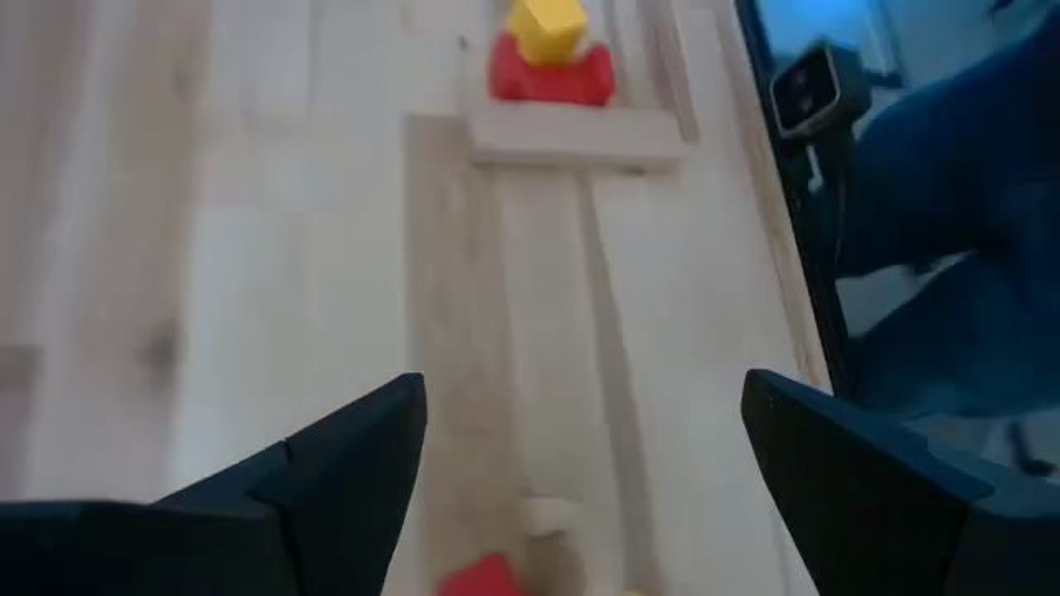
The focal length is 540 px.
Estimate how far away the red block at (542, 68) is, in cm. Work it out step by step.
Actual span ≈ 6.5 cm
Opposite edges: (489, 65), (613, 72)
Span in the image = √((613 - 489)² + (72 - 65)²) = 124 px
Distance = focal length × actual span / span in the image = 540 × 6.5 / 124 = 28.3 cm
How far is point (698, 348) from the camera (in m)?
0.28
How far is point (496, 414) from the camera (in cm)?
24.0
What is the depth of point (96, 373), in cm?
19.8
